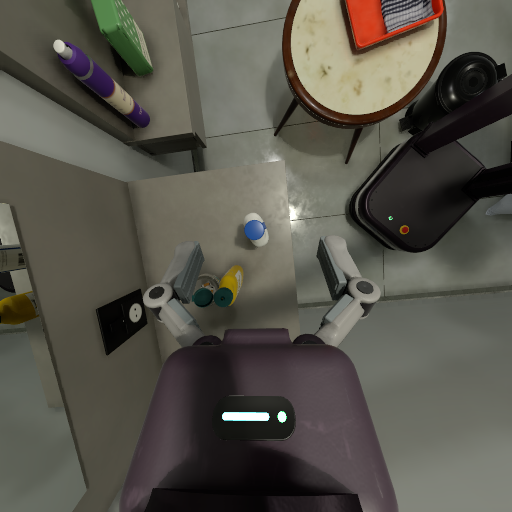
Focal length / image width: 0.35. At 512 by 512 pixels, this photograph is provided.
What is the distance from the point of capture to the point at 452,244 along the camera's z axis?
4.298 ft

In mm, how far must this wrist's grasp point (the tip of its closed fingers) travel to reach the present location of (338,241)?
45

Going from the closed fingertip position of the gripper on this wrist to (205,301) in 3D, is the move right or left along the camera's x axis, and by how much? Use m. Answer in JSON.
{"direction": "left", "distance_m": 0.111}

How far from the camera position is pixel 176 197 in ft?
1.953

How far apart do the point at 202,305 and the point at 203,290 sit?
0.110 ft

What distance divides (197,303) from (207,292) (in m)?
0.031

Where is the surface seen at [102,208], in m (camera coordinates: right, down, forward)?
(-0.385, -0.119, 0.495)

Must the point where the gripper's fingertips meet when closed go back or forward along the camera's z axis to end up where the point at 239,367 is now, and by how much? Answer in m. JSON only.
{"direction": "back", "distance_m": 0.067}

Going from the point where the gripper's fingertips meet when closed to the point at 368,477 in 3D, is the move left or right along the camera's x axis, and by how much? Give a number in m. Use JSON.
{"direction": "right", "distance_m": 0.020}

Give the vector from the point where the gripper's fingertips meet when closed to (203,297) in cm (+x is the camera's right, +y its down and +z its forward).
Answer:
(-11.5, 9.4, 30.4)

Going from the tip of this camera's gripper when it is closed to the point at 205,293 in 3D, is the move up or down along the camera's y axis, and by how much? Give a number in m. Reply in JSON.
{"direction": "down", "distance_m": 0.086}

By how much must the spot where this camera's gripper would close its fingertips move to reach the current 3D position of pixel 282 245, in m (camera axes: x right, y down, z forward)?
(0.078, -0.027, 0.478)

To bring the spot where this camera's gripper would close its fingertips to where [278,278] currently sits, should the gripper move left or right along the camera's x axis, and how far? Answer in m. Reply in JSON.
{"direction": "right", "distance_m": 0.068}

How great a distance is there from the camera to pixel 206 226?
602 millimetres

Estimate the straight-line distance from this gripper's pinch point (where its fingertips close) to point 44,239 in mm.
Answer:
455

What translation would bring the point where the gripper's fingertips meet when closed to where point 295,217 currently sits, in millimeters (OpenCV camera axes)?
(267, -257, 1222)

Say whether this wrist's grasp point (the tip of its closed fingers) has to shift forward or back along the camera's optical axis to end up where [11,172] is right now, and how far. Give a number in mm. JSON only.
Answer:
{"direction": "forward", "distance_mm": 202}

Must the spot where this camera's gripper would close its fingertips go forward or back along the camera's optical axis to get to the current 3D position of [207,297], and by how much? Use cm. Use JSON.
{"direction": "forward", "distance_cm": 30.8}

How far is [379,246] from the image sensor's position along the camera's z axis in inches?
52.66

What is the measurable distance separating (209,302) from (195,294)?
0.130 feet
